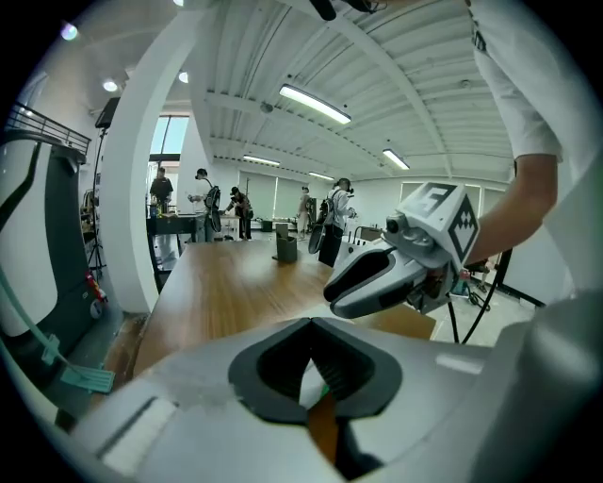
Please tell me the depth of point (264, 228) as seen from the camera. [feet] Answer: around 18 feet
How far from the camera would you say point (260, 170) is? [feet] Answer: around 16 feet
From where this photo was taken, how far away is point (277, 142)? [feet] Answer: around 11 feet
What distance is point (383, 192) from the camera at? [feet] Answer: around 14 feet
